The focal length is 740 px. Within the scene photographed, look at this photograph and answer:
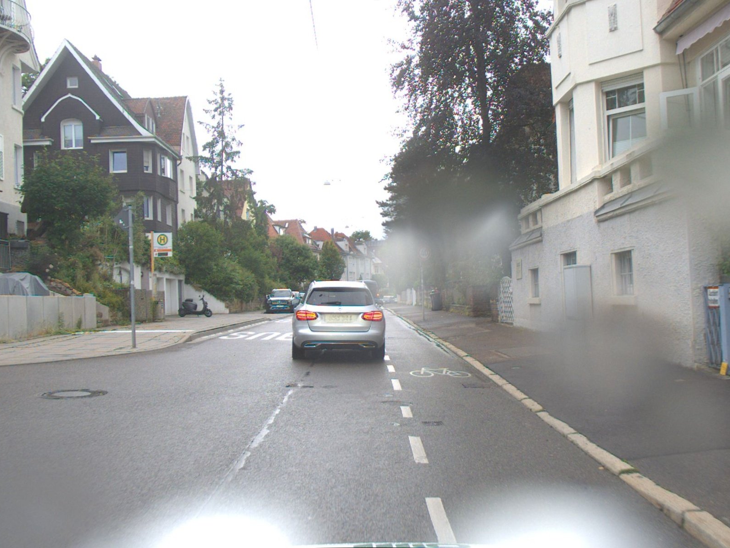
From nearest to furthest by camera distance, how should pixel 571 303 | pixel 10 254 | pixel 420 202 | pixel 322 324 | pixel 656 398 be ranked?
pixel 656 398 → pixel 322 324 → pixel 571 303 → pixel 420 202 → pixel 10 254

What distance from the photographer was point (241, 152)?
58.8 m

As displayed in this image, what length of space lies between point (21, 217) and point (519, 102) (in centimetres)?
2050

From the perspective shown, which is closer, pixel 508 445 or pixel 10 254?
pixel 508 445

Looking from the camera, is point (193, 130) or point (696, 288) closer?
point (696, 288)

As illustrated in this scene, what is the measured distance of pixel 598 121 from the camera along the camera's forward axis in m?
14.2

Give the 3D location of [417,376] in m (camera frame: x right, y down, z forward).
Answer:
(0.82, 1.50, 11.42)

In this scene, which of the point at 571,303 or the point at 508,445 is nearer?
the point at 508,445

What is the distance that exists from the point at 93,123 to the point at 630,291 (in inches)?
1780

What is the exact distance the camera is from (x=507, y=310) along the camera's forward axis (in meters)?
22.9

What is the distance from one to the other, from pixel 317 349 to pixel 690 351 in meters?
6.17

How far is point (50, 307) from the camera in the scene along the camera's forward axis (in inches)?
802

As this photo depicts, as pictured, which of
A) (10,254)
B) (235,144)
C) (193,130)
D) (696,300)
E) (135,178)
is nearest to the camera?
(696,300)

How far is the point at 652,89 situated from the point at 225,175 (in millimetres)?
45894

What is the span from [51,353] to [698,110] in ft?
42.9

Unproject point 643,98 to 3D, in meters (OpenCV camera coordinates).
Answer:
(5.18, -3.11, 13.61)

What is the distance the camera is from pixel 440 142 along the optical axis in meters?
23.7

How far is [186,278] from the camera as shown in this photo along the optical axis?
48.9m

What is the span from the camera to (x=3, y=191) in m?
28.8

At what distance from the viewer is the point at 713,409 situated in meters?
7.21

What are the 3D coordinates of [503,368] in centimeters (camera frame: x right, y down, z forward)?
(218, 142, 1157)

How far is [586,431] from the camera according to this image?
6.98 m

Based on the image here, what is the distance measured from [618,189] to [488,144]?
1034 centimetres
